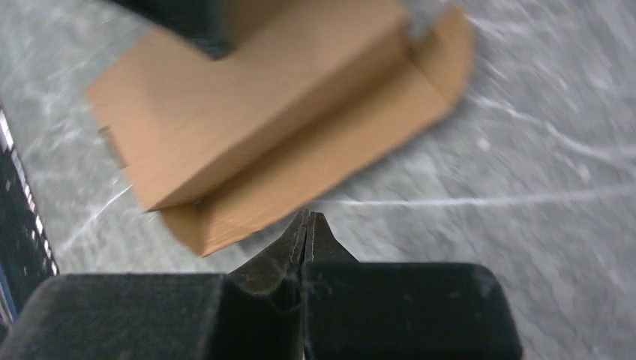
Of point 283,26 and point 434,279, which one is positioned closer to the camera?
point 434,279

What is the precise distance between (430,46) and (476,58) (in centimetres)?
3.2

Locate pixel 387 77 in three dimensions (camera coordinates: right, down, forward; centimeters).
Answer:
(3.8, -6.1, 19.6)

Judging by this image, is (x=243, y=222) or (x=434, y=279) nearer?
(x=434, y=279)

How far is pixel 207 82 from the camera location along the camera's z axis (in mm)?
181

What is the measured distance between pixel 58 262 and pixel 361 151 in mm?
280

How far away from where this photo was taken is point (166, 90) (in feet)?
0.61

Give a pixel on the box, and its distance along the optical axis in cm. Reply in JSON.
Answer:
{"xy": [263, 121], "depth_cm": 17.3}

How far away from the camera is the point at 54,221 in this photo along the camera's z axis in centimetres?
27.9

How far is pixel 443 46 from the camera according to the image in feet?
0.58

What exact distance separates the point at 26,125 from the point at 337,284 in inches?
14.56

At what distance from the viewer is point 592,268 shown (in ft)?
0.59

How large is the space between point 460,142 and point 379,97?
5.6 cm

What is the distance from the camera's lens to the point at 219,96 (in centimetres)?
18.0

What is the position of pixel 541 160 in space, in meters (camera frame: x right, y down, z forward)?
(0.124, -0.010, 0.184)

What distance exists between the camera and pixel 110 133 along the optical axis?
198mm

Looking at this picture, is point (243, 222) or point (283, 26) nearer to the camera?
point (283, 26)

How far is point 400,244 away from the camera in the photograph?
20.5 centimetres
